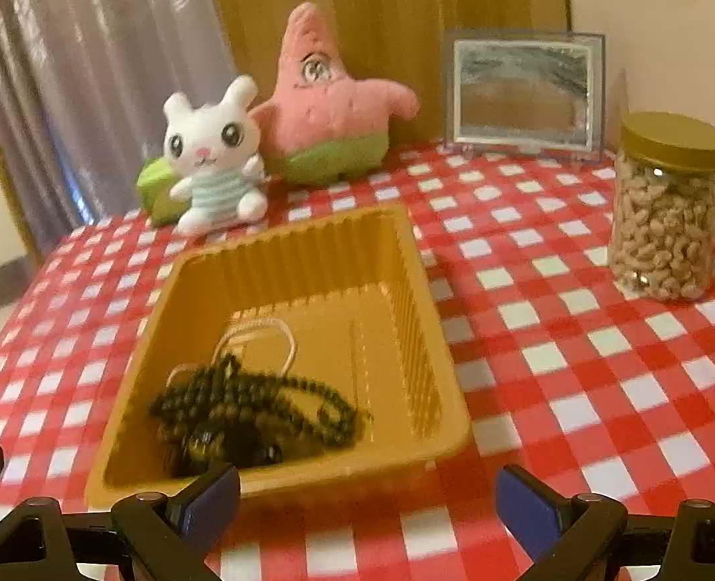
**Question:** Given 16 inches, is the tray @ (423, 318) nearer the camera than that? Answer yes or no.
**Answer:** yes

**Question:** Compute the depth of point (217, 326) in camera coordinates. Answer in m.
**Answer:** 0.436 metres

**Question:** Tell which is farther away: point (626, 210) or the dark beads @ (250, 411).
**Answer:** point (626, 210)

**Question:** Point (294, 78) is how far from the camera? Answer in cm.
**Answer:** 59.8 centimetres

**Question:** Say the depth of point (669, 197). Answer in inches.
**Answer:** 12.6 inches

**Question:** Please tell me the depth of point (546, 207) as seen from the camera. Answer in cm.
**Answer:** 50.9 centimetres

